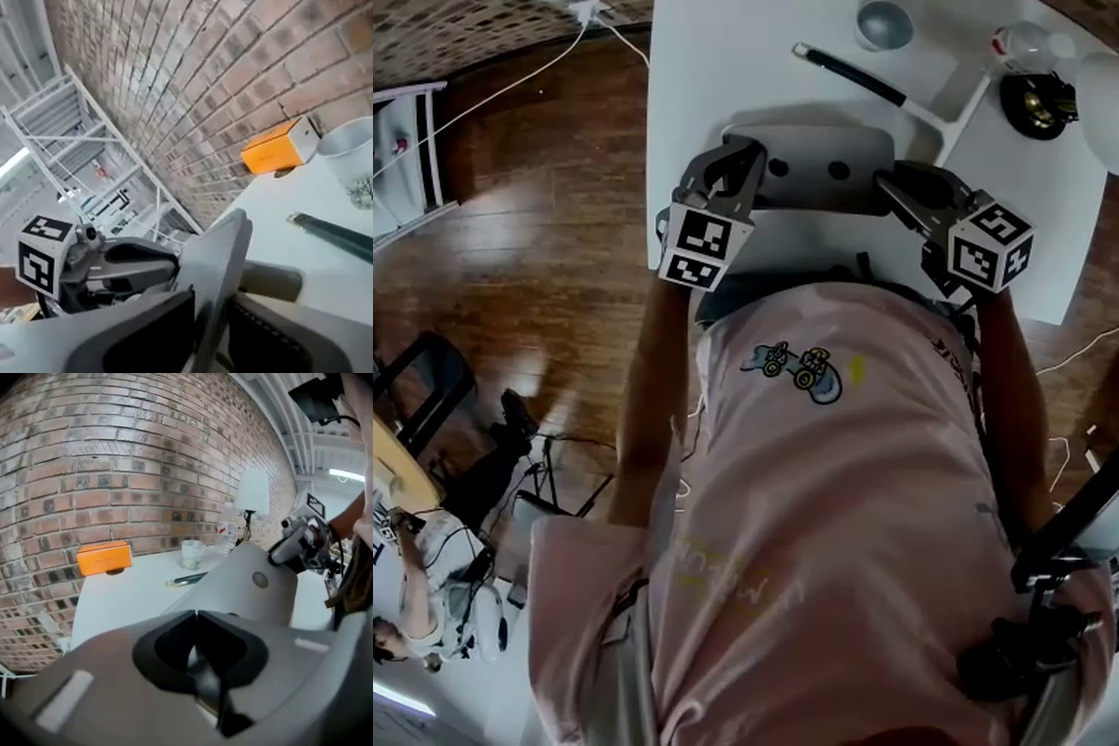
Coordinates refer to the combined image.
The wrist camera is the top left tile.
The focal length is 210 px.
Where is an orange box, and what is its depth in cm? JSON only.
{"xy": [277, 152], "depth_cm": 42.9}
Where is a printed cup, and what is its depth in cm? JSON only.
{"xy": [365, 166], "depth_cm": 17.3}
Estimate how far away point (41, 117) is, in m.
1.34
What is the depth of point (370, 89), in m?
0.29
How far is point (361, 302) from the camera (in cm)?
13.9
